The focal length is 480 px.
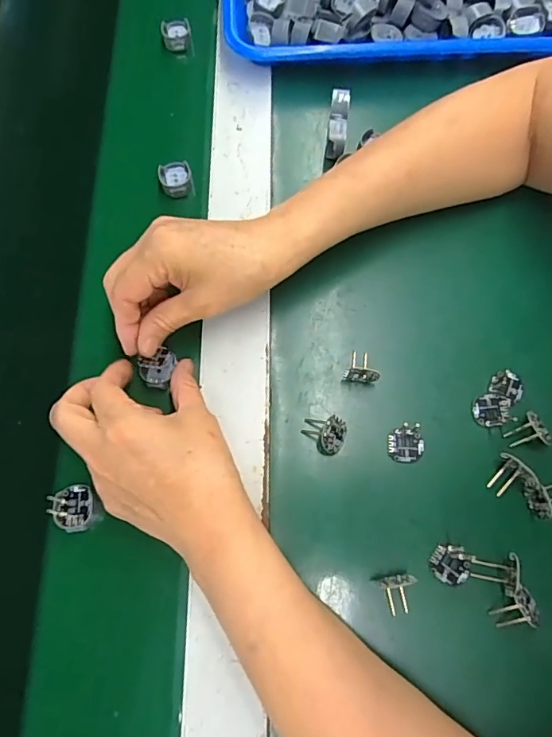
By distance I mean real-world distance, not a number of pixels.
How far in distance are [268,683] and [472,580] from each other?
141 millimetres

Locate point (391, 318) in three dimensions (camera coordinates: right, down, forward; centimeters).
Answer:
(8.4, -3.6, 35.2)

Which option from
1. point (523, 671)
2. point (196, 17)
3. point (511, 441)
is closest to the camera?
point (523, 671)

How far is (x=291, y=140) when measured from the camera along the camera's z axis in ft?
1.32

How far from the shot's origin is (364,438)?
1.071 ft

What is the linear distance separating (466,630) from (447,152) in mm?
306

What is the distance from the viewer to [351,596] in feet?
0.98

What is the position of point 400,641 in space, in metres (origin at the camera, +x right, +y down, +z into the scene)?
(0.075, 0.163, 0.290)

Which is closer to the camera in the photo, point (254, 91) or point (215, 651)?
point (215, 651)

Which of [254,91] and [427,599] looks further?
[254,91]

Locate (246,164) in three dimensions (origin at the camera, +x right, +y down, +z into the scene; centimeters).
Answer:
(-2.3, -16.5, 39.1)

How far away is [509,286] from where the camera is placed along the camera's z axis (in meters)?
0.37

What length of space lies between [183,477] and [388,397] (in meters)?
0.15

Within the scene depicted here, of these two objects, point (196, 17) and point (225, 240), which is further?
point (196, 17)

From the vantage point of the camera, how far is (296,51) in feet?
1.29

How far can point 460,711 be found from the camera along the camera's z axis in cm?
27.1

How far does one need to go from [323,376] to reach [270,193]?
0.516ft

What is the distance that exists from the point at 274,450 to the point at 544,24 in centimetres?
41.9

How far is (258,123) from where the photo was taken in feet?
1.32

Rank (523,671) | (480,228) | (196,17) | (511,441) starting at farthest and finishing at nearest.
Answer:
(196,17) > (480,228) > (511,441) > (523,671)

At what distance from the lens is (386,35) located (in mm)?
418

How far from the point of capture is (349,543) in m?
0.31

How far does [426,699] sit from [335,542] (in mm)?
94
